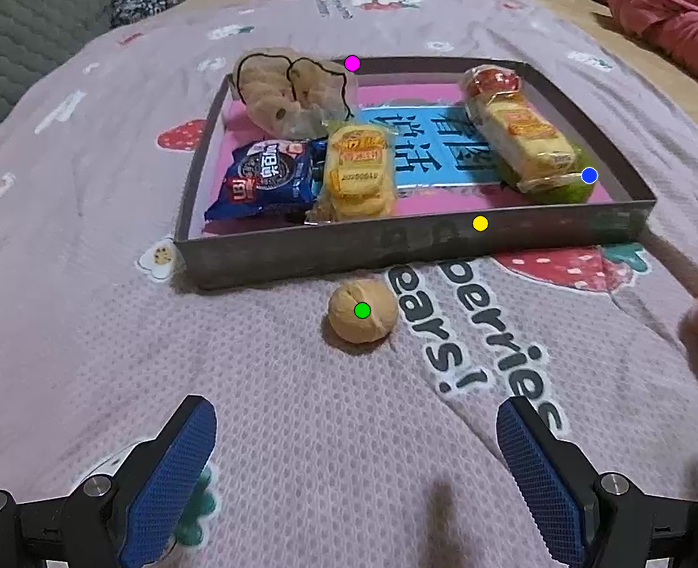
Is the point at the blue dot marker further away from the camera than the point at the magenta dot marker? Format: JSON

{"estimate": false}

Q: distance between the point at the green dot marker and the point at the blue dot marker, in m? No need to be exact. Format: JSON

{"estimate_m": 0.17}

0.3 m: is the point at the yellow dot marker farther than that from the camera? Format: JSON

{"estimate": false}

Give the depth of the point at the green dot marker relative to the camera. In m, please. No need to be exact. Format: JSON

{"estimate_m": 0.18}

